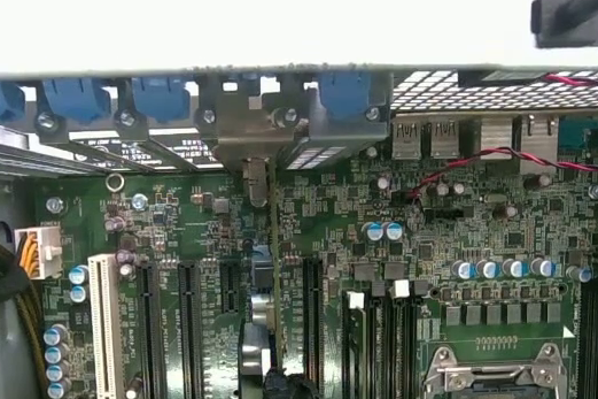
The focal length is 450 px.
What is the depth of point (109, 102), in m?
0.108
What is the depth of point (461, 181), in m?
0.223
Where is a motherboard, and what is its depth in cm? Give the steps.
Position in the image: (427, 308)
Endpoints: (42, 281), (586, 308)
Size in the image = √((586 - 42)² + (308 - 281)²) = 545 px
Physical size ≈ 27.7 cm
Depth = focal length × physical size / size in the image = 450 × 27.7 / 545 = 22.9 cm
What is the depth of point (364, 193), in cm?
22.4
